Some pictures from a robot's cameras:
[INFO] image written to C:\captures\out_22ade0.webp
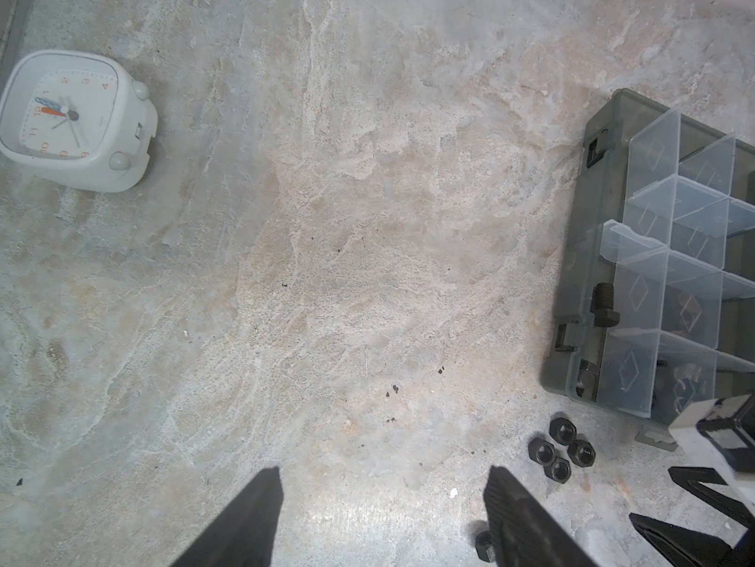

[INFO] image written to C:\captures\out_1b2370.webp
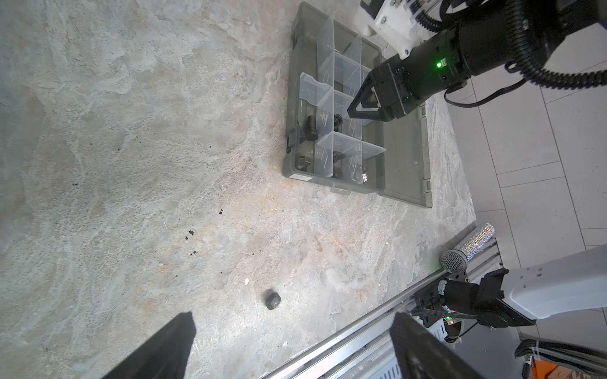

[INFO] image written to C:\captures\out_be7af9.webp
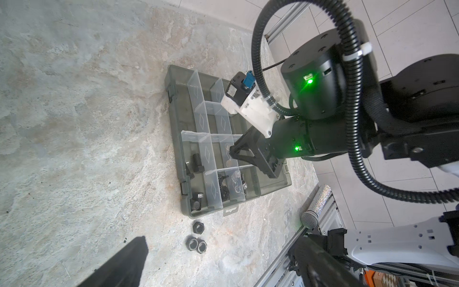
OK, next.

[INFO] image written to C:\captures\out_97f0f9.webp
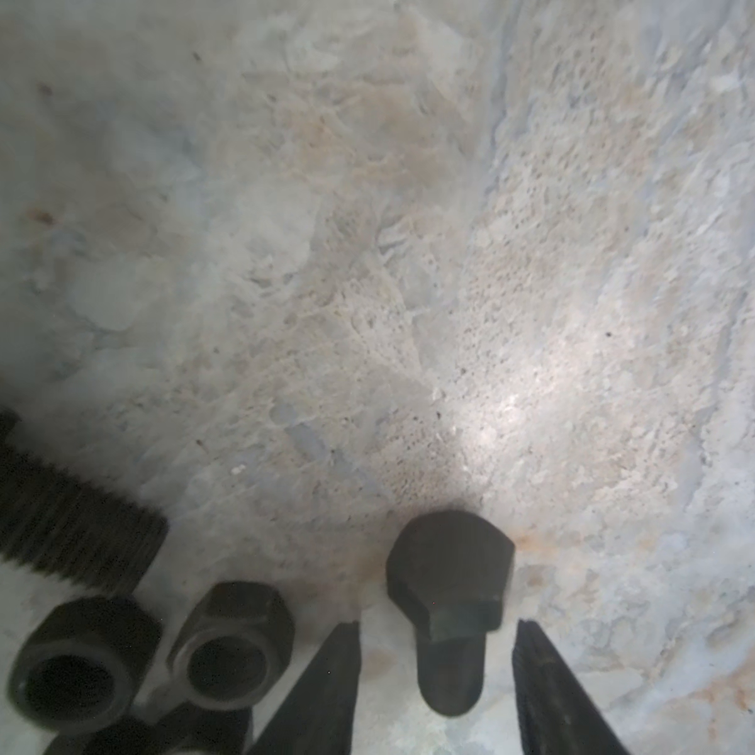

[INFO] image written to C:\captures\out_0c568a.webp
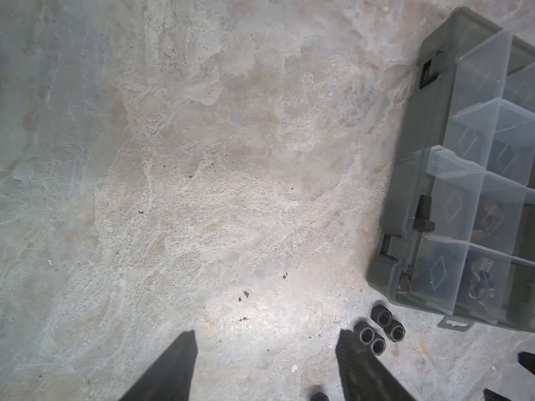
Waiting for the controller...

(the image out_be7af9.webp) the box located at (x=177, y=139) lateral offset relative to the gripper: Left by 8.7 cm
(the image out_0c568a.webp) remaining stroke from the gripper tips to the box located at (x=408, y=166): 18.4 cm
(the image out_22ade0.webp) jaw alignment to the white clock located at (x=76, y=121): Left by 23.3 cm and up by 9.5 cm
